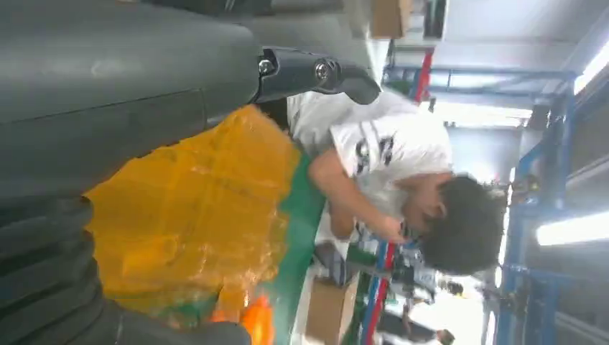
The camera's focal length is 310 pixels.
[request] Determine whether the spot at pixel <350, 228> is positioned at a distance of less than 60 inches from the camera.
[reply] Yes.
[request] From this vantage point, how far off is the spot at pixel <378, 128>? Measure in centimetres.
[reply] Around 74.6 centimetres.
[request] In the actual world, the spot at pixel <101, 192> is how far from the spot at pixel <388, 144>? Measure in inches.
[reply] Around 23.8 inches.
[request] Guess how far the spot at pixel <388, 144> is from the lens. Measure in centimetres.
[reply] Around 74.8 centimetres.
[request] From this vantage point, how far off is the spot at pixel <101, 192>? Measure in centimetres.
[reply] Around 30.2 centimetres.
